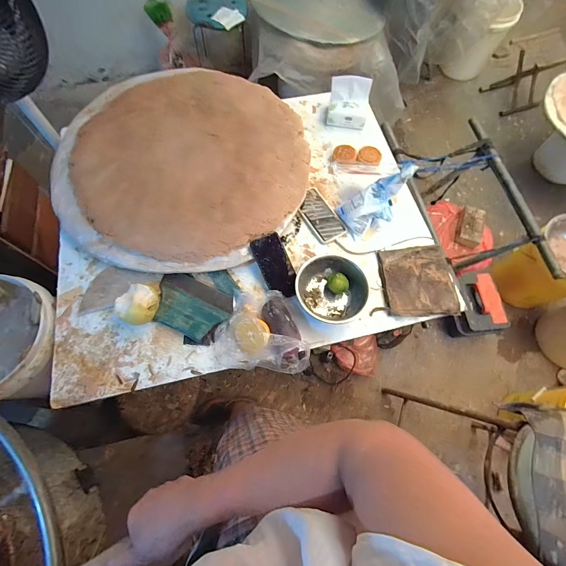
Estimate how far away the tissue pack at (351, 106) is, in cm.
87.4
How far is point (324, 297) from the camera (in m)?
0.66
